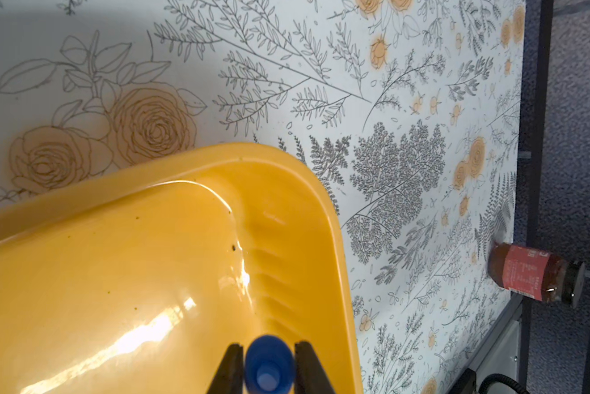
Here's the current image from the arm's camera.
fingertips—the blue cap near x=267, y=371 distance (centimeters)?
1.4 centimetres
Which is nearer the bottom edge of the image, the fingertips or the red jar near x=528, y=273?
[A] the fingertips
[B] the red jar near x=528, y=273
A
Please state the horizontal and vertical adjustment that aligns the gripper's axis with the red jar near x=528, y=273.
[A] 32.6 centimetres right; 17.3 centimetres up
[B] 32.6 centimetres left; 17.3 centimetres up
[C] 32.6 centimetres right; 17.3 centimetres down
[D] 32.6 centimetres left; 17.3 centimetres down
C
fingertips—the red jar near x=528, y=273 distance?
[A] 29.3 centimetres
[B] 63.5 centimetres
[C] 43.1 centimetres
C
